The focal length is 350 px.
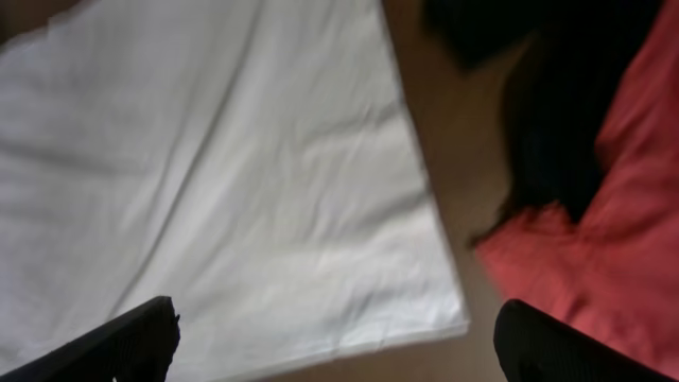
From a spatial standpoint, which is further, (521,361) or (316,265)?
(316,265)

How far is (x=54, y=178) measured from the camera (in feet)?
1.391

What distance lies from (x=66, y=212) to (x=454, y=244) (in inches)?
18.28

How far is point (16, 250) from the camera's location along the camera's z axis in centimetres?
44.3

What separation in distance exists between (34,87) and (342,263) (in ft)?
1.416

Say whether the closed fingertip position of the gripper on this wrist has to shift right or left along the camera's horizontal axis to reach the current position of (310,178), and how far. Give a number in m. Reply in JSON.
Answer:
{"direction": "left", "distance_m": 0.028}

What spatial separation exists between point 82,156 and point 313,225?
0.298 metres

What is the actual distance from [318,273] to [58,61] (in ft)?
1.316

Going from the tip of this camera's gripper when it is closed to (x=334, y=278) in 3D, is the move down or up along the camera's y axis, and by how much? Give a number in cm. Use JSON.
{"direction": "down", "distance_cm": 6.1}

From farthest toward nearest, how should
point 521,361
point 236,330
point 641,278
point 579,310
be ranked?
1. point 236,330
2. point 579,310
3. point 641,278
4. point 521,361

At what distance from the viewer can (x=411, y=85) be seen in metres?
0.344

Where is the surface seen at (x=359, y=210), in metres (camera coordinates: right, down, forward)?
(0.024, 0.021, 0.361)

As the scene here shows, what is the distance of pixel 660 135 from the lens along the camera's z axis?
0.278 m

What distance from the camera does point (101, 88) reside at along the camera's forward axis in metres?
0.403

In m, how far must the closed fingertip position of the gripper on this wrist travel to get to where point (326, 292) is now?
0.290

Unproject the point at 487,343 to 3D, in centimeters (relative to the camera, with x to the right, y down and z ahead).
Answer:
(15.5, 15.7, 35.1)

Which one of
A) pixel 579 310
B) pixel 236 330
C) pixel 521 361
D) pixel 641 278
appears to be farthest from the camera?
pixel 236 330

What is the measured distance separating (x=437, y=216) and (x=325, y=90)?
0.174 m

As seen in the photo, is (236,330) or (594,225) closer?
(594,225)

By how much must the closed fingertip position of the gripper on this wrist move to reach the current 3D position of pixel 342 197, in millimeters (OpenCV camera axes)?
(6, -27, 269)

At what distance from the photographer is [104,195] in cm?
41.4

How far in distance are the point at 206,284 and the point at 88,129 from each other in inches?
9.24

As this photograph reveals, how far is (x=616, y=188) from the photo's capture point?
0.924ft

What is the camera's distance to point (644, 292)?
0.291 meters

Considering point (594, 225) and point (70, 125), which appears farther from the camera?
point (70, 125)

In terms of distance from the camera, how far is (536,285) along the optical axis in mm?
326

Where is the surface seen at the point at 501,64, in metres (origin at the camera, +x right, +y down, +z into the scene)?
(0.158, -0.121, 0.328)
